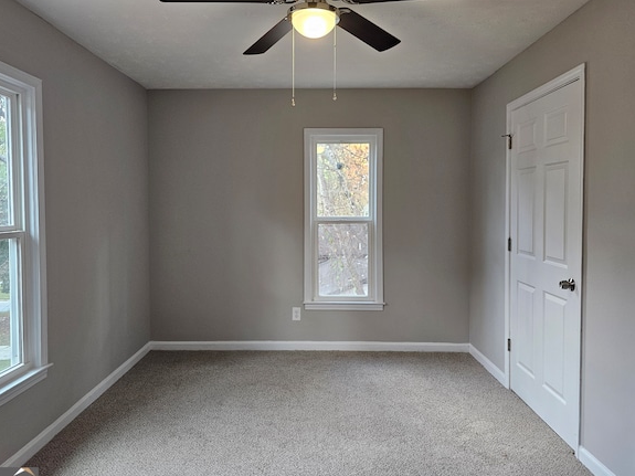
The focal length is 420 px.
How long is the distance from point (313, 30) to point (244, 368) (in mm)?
2731

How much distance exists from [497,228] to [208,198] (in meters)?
2.54

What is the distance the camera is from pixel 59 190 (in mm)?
2502

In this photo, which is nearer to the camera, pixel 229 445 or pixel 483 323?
pixel 229 445

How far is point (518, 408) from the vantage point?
2873mm

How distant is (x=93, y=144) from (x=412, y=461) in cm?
287

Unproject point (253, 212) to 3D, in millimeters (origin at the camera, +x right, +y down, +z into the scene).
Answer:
(-604, -240, 3897)

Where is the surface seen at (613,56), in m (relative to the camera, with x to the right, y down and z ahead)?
(1.43, -0.87, 2.00)

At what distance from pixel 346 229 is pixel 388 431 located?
187cm

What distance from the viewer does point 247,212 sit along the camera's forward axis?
3898 mm

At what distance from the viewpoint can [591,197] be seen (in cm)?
219

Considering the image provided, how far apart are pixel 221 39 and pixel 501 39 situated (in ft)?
5.89

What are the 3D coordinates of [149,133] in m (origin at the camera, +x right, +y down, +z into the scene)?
(-1.57, -0.98, 3.84)

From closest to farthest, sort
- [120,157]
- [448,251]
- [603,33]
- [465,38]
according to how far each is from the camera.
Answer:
[603,33] < [465,38] < [120,157] < [448,251]

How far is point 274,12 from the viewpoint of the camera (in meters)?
2.27

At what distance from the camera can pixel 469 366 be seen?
11.9ft

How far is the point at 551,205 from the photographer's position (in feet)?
8.43

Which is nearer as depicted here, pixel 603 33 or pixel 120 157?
pixel 603 33

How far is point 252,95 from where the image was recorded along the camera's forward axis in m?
3.82

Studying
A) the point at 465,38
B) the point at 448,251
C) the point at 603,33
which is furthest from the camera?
the point at 448,251

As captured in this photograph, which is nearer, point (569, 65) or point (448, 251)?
point (569, 65)

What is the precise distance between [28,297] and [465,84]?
3.63 m

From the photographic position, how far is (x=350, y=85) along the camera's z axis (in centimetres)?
371
